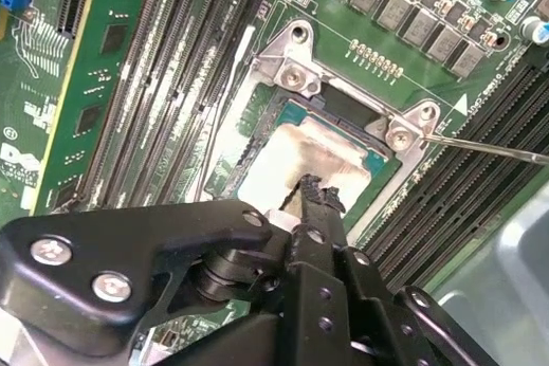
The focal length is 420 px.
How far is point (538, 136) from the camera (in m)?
0.161
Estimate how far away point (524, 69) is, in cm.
14.5
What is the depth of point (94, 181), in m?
0.173
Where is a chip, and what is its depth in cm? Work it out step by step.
Position in the image: (88, 119)
Edge pixels: (81, 133), (95, 105)
Size in the image = sqrt((95 - 81)**2 + (133 - 105)**2) = 31 px
Actual size ~ 1.1 cm
Depth = focal length * actual size / size in the image = 420 * 1.1 / 31 = 14.9 cm
